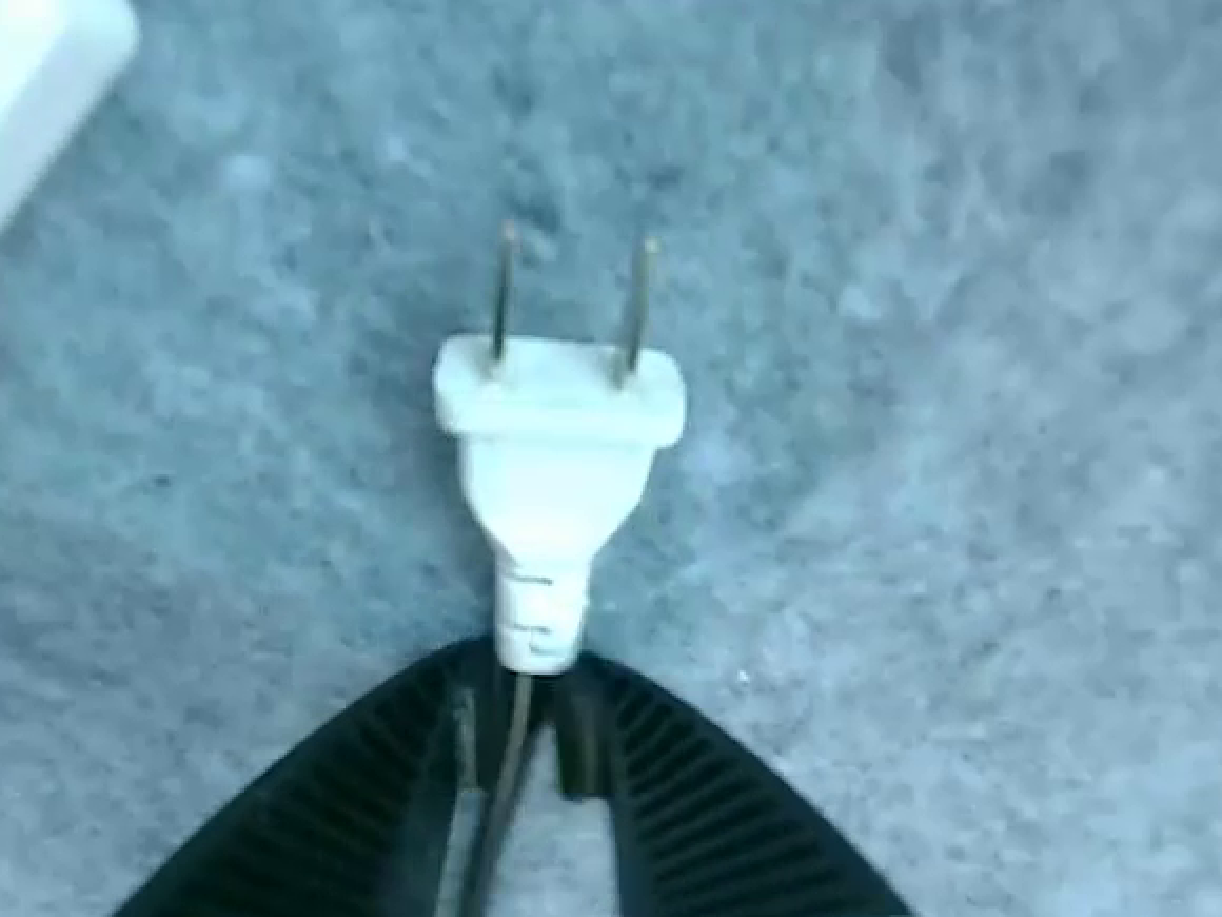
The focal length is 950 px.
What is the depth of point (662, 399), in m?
0.10
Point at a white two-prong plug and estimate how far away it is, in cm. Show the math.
Pixel: (559, 424)
Endpoints: (460, 467), (684, 416)
Size in the image = √((684 − 460)² + (467 − 416)²) = 230 px
Physical size ≈ 2.4 cm
Distance from the camera = focal length × physical size / size in the image = 950 × 2.4 / 230 = 9.9 cm
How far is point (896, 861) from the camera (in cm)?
13.4
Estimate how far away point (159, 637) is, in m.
0.12
